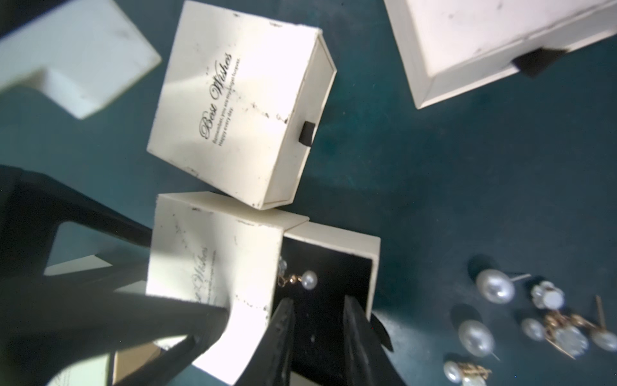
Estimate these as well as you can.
> If the loose earrings at 494,287 were shoved straight away from the pearl earring at 308,279, which way would it slide in the camera's view, right or left?
a: right
b: left
a
> Which side of the pearl earring at 308,279 is the loose earrings at 494,287 not on, right or left?
a: right
b: left
b
